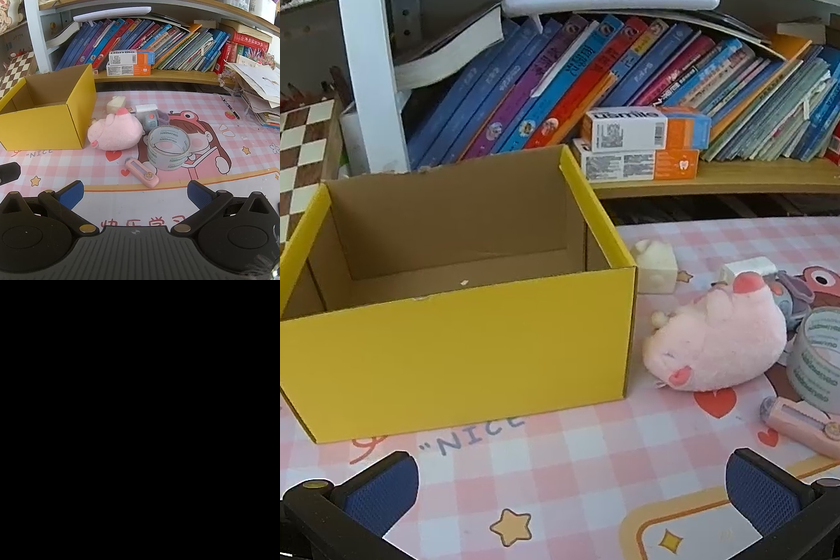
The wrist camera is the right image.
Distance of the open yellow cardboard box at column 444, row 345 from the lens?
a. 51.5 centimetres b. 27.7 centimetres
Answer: b.
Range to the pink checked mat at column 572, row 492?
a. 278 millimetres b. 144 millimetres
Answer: a.
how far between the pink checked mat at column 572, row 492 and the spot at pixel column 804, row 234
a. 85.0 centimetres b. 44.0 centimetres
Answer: b.
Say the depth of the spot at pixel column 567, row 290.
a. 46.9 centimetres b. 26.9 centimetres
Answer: b.
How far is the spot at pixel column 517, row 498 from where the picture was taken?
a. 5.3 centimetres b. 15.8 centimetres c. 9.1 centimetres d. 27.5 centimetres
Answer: d.
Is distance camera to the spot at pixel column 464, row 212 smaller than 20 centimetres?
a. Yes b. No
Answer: b.
